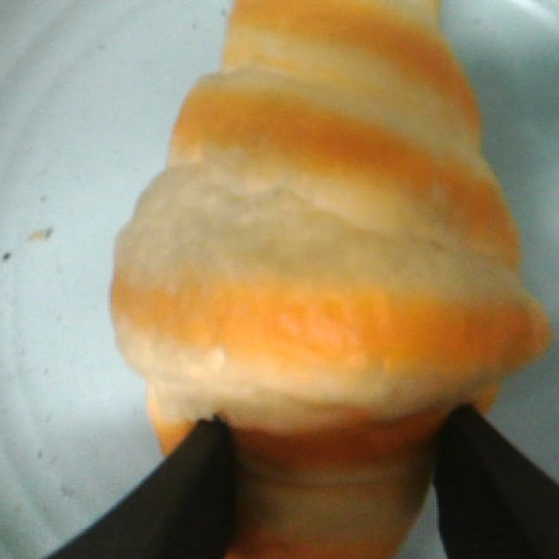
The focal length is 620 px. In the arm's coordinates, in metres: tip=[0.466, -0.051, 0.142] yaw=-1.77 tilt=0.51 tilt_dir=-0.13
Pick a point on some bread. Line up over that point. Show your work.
Bread: at (320, 291)
Where the gripper would land: (342, 458)
Gap right in the image ≈ -0.001 m
Gap up in the image ≈ 0.027 m
Image right, in the arm's axes = (cos(yaw), sin(yaw)) = (cos(-1.77), sin(-1.77)) = (-0.198, -0.980)
Image up, in the arm's axes = (-sin(yaw), cos(yaw)) = (0.980, -0.198)
Move = gap right × image right + gap up × image up = -0.001 × (-0.198, -0.980) + 0.027 × (0.980, -0.198) = (0.027, -0.004) m
Goal = tip + move = (0.466, -0.051) + (0.027, -0.004) = (0.493, -0.055) m
Length of the move = √(0.027² + (-0.004)²) = 0.027 m
Already lined up (within 0.02 m)? 0.027 ≥ 0.02, so no
